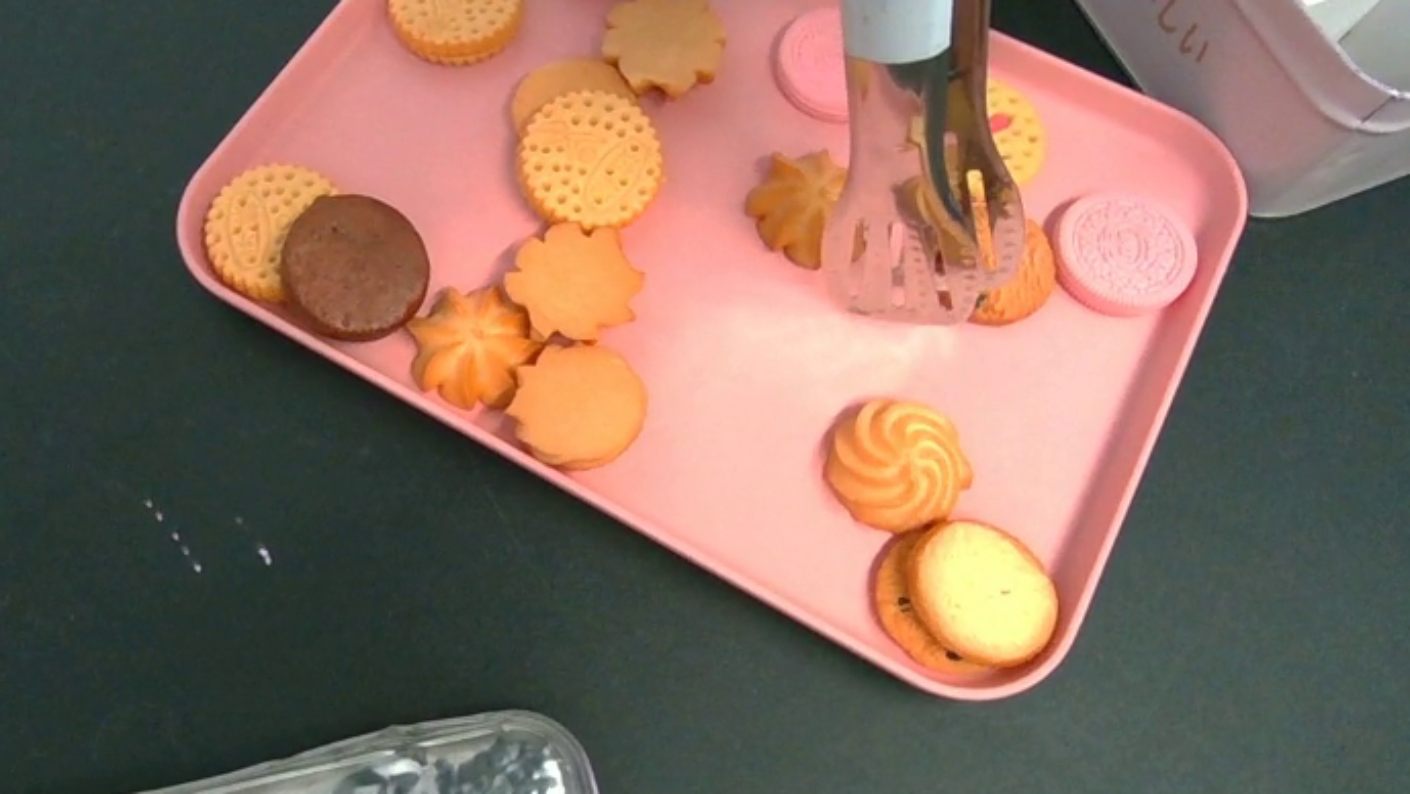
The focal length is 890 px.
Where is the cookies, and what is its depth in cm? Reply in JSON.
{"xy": [580, 164], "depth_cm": 28.8}
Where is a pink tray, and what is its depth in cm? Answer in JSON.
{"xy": [723, 400], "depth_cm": 27.9}
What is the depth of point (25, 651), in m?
0.261
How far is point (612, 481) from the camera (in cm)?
27.1
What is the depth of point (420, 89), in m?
0.315
